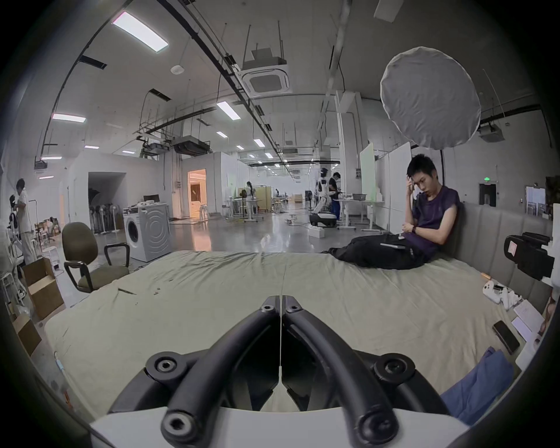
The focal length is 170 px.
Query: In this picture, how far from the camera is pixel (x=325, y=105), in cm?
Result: Around 508.8 cm.
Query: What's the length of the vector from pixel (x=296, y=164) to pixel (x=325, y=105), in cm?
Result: Around 284.1 cm.
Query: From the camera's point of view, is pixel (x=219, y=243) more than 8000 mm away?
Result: Nope.
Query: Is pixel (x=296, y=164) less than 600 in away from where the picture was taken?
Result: Yep.
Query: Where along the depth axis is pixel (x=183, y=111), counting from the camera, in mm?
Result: Around 4485 mm.
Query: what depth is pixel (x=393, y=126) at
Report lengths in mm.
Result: Around 5129 mm.
